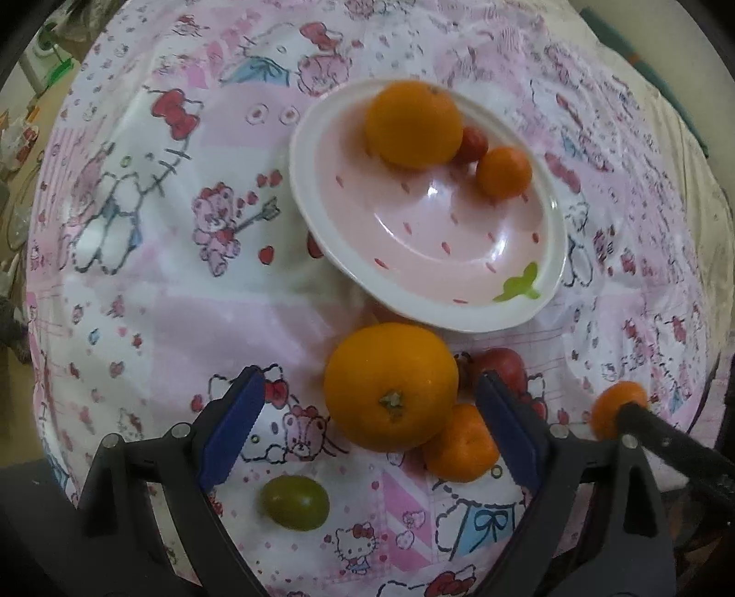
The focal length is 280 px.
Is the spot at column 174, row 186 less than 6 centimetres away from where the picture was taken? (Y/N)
N

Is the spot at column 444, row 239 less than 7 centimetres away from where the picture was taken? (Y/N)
N

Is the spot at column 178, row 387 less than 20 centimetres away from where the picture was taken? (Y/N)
Y

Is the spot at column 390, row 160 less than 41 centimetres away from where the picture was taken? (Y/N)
Y

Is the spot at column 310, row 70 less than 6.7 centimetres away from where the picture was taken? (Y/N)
N

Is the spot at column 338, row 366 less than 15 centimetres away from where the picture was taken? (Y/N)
Y

